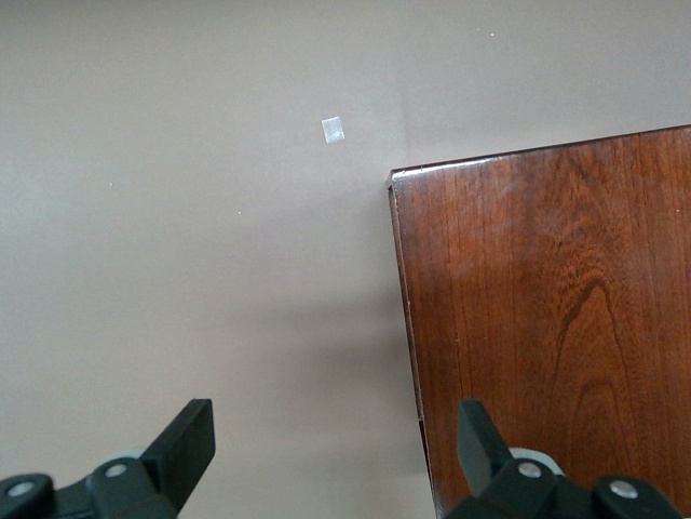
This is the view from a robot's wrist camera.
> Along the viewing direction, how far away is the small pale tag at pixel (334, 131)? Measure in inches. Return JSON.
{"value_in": 21.2}
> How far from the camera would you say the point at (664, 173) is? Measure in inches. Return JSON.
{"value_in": 13.0}
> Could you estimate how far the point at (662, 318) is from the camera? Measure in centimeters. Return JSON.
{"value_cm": 34.7}
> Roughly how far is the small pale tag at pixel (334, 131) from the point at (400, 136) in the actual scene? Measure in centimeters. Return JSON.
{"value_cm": 8.5}
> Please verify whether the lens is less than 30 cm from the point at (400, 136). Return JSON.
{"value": false}
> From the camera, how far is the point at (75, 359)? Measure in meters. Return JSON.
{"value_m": 0.603}
